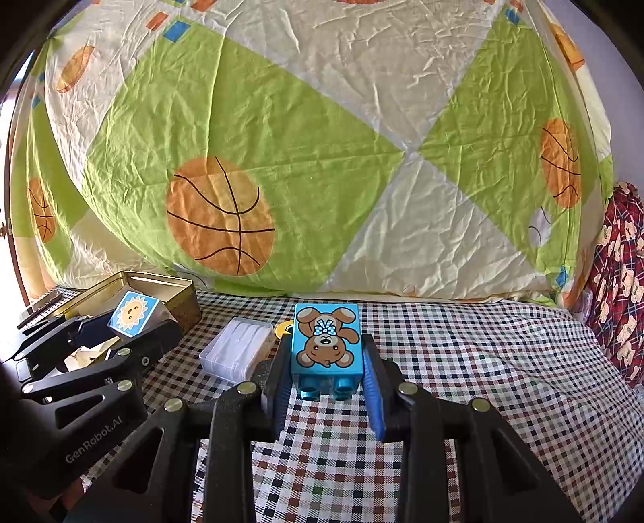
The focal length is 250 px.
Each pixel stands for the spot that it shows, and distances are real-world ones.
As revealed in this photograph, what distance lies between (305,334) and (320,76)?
282mm

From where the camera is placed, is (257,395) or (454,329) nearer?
(257,395)

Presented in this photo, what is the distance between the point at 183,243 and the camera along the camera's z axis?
0.952 feet

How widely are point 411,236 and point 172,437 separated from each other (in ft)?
0.997

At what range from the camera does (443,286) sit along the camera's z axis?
321 mm

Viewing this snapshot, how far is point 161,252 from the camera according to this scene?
0.304 m

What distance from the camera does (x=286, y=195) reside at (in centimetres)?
27.4

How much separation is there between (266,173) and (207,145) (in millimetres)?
87

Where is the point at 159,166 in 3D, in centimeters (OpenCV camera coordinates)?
(-21.9, -14.6, 25.0)

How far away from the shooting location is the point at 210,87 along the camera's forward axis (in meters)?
0.215

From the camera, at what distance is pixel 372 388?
82 mm

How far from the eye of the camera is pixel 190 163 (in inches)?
9.96

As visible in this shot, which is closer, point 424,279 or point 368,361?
point 368,361

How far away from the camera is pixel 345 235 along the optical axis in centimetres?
29.4

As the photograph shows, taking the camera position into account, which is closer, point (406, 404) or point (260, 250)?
point (406, 404)

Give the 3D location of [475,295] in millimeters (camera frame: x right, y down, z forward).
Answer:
(228, 29, 326)

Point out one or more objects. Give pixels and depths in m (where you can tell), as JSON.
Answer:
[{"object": "clear plastic case", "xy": [238, 348]}, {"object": "bear", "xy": [326, 338], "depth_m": 0.107}]

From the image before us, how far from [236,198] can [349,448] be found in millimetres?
281
